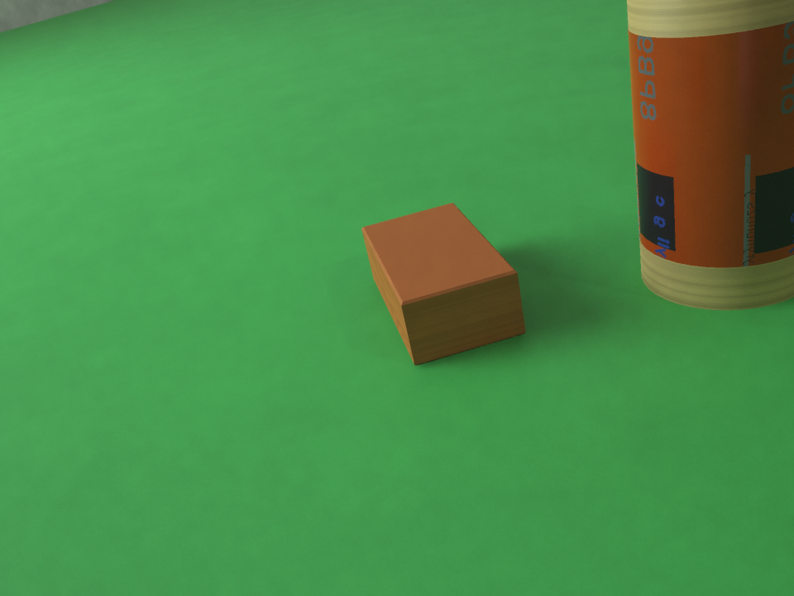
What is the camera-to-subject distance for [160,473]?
21.7cm

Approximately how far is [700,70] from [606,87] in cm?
29.7

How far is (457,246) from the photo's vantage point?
257mm

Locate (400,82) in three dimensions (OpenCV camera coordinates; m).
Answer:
(0.003, -0.180, 0.623)

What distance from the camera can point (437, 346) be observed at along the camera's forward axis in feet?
0.78

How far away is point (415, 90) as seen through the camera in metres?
0.59

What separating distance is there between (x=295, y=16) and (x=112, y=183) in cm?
81.3

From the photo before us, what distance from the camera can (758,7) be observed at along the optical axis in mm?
190

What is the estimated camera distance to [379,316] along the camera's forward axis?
274mm

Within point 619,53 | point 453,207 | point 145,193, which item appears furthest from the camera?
point 619,53

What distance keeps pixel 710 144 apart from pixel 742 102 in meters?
0.01

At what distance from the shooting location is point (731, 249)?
0.22m

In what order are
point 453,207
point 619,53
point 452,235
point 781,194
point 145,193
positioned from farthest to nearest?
point 619,53 → point 145,193 → point 453,207 → point 452,235 → point 781,194

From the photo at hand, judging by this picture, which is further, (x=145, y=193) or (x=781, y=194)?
(x=145, y=193)

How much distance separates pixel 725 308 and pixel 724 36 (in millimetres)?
82

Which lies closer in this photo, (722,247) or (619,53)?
(722,247)

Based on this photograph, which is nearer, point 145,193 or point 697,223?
point 697,223

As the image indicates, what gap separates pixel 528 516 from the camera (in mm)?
174

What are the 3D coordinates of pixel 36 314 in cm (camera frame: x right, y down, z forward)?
(-16.4, 0.7, 34.0)

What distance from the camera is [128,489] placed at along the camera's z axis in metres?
0.21

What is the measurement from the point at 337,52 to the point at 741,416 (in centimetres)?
72.1

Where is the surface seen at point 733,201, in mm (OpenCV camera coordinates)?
(97, -28, 216)

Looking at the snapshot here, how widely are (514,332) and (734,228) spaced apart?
2.84 inches
